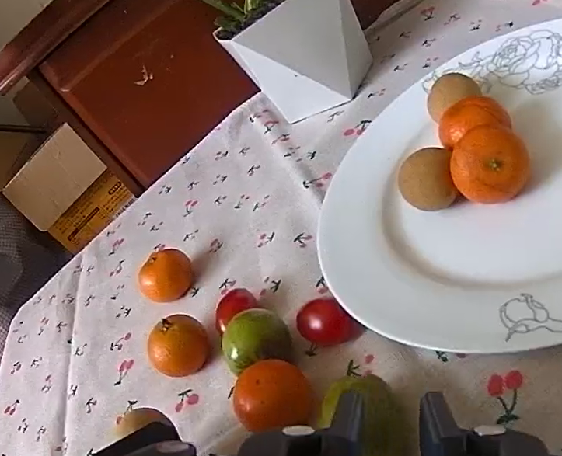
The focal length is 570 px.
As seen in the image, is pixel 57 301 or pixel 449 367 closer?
pixel 449 367

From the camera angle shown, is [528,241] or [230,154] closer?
[528,241]

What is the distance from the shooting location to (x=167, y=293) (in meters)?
0.327

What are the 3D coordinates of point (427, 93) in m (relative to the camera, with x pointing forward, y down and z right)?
(0.302, -0.074, 0.077)

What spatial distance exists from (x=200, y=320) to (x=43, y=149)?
0.374m

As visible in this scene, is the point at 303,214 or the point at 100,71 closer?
the point at 303,214

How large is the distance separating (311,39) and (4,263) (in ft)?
1.398

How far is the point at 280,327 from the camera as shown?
0.771ft

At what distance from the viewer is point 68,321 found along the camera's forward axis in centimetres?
40.7

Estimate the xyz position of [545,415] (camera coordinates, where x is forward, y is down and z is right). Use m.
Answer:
(0.154, 0.056, 0.078)

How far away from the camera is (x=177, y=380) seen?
279mm

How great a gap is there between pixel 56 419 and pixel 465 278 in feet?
0.845

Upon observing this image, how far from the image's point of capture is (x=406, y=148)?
0.933 ft

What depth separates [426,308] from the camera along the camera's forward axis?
198mm

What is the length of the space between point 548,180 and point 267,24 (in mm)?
213

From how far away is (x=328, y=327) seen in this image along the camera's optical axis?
22.6cm

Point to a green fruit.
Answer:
(373, 431)

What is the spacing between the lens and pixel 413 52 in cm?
39.1
